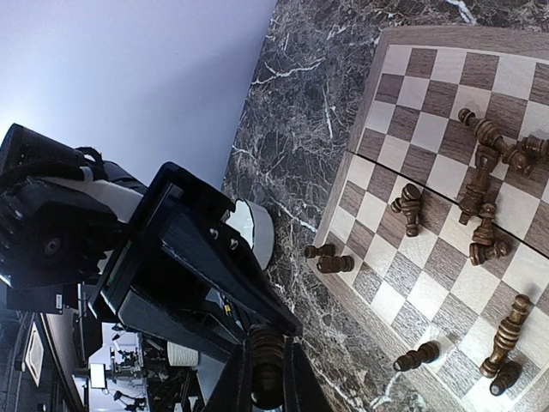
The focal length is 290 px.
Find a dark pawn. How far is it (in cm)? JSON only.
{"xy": [311, 252], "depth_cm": 29.7}
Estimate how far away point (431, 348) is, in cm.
17.8
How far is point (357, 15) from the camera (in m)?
0.330
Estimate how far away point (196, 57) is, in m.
0.619
